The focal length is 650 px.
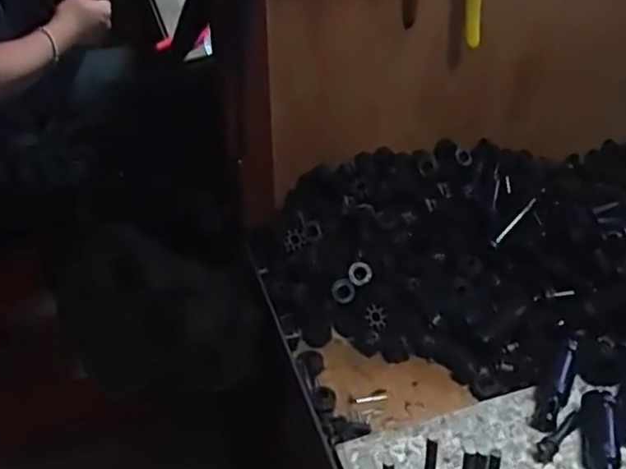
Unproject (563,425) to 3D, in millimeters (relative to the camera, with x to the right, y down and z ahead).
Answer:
(154, 117, 401)

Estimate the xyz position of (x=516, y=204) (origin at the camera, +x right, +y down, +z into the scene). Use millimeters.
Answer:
(168, -25, 535)

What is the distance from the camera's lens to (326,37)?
519mm

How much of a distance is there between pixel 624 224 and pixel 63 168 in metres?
0.772

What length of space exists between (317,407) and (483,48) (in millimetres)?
345

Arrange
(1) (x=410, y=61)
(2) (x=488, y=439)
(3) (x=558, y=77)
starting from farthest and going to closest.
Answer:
(3) (x=558, y=77) > (1) (x=410, y=61) > (2) (x=488, y=439)

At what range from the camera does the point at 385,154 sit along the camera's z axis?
59.5 centimetres

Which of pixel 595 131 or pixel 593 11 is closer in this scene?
pixel 593 11

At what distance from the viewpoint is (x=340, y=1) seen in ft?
1.630

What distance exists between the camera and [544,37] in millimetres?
596

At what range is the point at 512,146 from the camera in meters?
0.653

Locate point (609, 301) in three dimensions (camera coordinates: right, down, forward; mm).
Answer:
(215, 49, 469)

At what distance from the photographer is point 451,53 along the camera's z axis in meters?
0.565

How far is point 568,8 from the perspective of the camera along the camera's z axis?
1.942 ft

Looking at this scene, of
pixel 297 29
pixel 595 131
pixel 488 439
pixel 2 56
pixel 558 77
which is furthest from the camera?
pixel 2 56

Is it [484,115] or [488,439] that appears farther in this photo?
[484,115]

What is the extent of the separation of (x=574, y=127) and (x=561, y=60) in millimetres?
87

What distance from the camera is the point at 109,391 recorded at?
1315 millimetres

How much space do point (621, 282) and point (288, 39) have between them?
31.2 cm

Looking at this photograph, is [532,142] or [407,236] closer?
[407,236]

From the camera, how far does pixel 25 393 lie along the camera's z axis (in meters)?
1.324

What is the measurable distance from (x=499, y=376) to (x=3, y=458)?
1213mm

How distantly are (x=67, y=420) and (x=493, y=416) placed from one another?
113.0 centimetres
